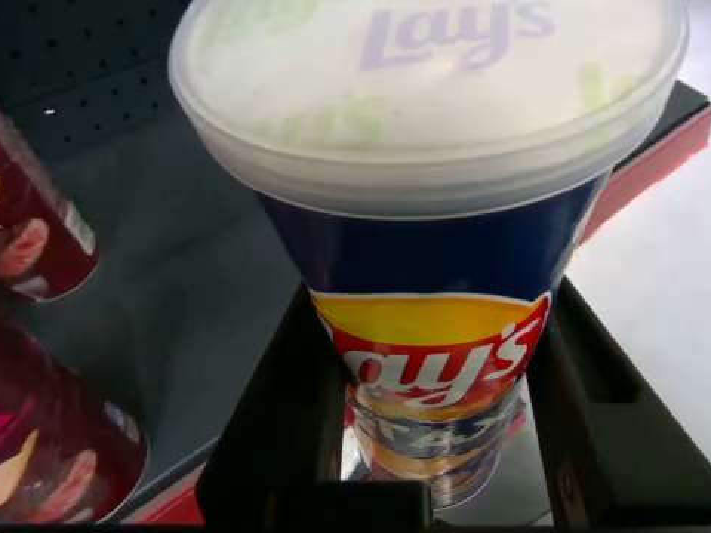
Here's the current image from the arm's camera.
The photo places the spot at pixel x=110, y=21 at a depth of 15.1 inches.
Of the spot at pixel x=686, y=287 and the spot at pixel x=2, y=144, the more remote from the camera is the spot at pixel x=686, y=287.
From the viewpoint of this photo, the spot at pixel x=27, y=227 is 11.6 inches away.
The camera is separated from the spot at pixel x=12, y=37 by 14.0 inches.
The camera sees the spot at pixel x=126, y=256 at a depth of 14.1 inches.
